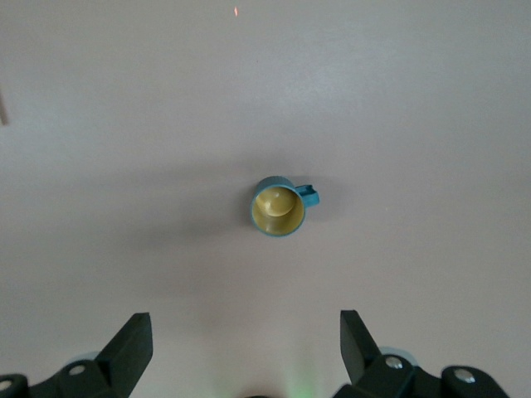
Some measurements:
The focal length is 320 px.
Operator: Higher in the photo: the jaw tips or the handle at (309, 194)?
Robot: the handle at (309, 194)
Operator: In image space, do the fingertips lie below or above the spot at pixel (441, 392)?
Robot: above
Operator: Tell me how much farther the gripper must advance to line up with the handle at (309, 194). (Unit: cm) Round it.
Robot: 35
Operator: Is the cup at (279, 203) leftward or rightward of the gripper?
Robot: right
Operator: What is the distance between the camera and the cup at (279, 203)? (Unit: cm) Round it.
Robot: 57
